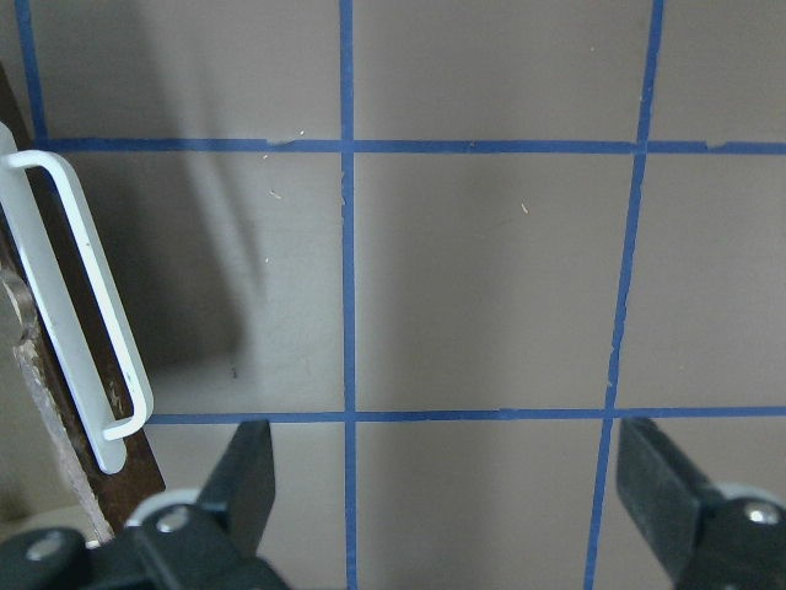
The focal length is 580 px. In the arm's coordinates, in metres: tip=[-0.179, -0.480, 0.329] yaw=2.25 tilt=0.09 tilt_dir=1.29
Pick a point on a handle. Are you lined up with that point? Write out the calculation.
Handle: pixel (105, 430)
Where the gripper would land: (405, 231)
Error right in the image ≈ -0.180 m
Error up in the image ≈ -0.081 m
Image right, in the arm's axes = (cos(yaw), sin(yaw)) = (cos(2.25), sin(2.25)) = (-0.628, 0.778)
Image up, in the arm's axes = (-sin(yaw), cos(yaw)) = (-0.778, -0.628)
Move = error right * image right + error up * image up = -0.180 * (-0.628, 0.778) + (-0.081) * (-0.778, -0.628) = (0.176, -0.089) m
Goal = tip + move = (-0.179, -0.480) + (0.176, -0.089) = (-0.003, -0.569) m
Length of the move = sqrt(0.176^2 + (-0.089)^2) = 0.197 m
Lined up (within 0.02 m)? 0.197 >= 0.02, so no
